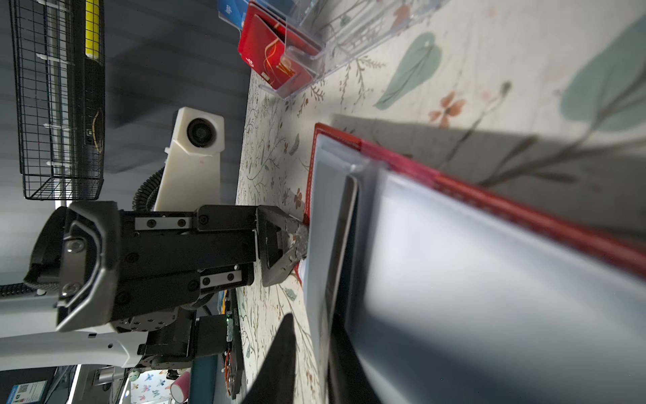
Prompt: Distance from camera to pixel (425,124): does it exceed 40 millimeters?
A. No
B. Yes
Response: B

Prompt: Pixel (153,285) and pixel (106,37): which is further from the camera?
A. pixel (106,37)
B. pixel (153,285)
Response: A

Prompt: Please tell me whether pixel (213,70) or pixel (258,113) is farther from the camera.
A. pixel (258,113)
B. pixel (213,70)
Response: B

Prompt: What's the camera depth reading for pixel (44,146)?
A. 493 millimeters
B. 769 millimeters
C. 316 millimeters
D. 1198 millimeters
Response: A

